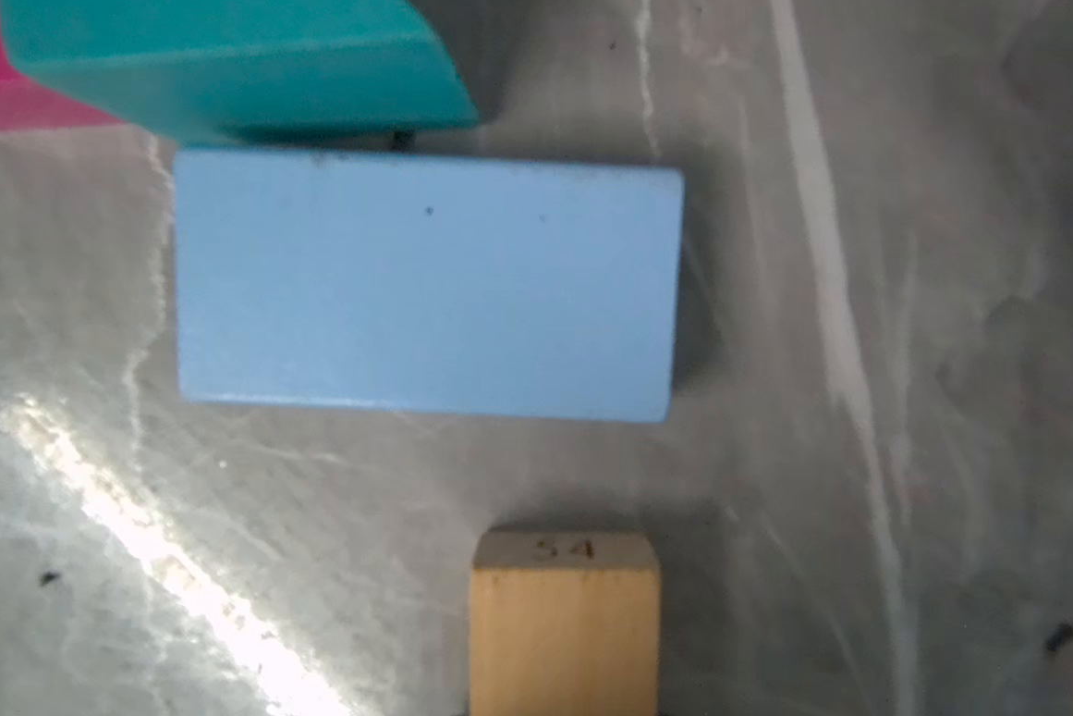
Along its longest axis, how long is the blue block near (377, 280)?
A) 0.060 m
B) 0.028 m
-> A)
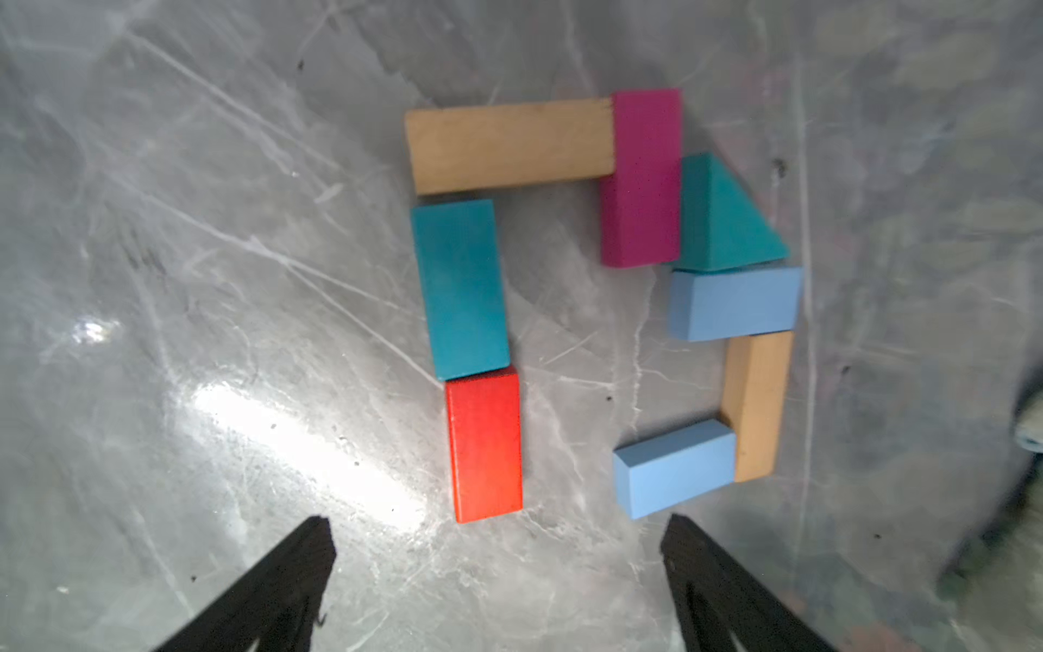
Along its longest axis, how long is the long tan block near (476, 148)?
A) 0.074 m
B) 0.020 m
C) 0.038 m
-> A)
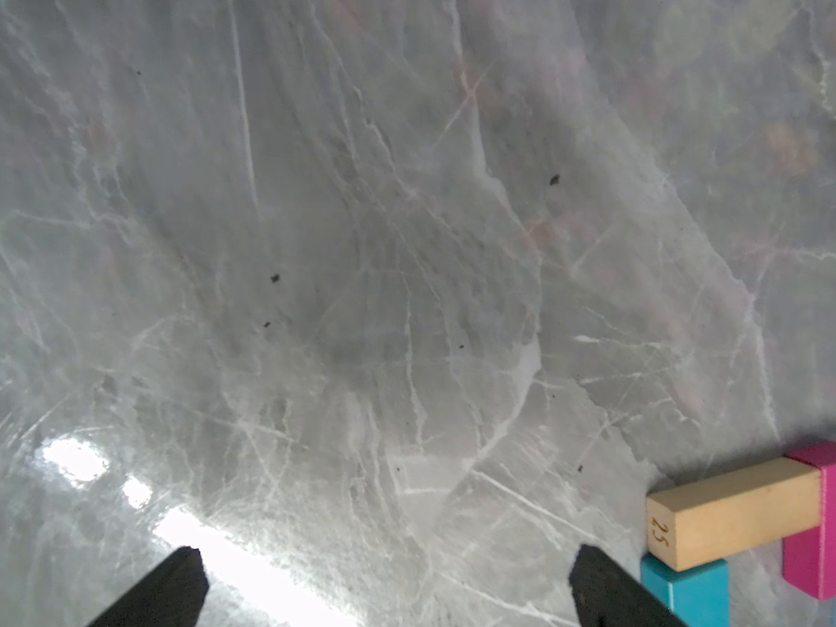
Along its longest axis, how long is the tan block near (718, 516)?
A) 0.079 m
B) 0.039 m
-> A)
